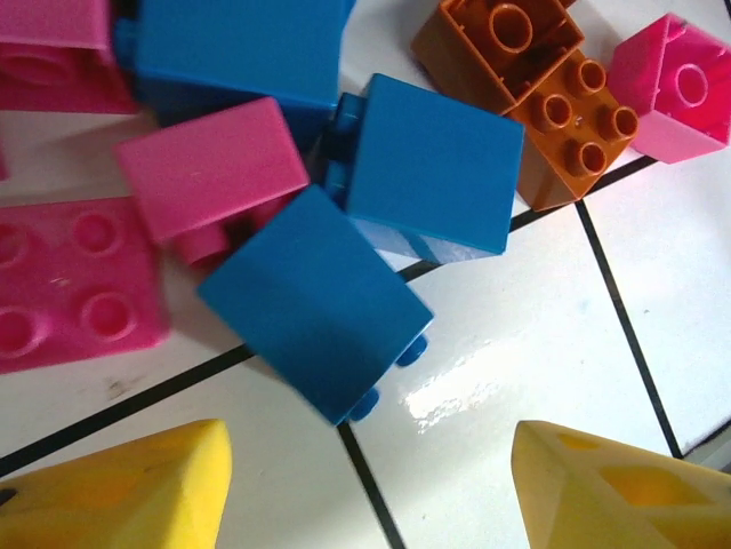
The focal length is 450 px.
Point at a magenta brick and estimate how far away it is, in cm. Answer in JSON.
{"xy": [222, 170], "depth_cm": 8.5}
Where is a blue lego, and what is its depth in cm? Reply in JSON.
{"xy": [308, 294], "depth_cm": 8.9}
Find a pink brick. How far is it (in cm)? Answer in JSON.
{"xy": [80, 285], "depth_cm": 8.7}
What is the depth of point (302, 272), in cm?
8.9
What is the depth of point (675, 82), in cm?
13.2
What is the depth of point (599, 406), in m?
0.14
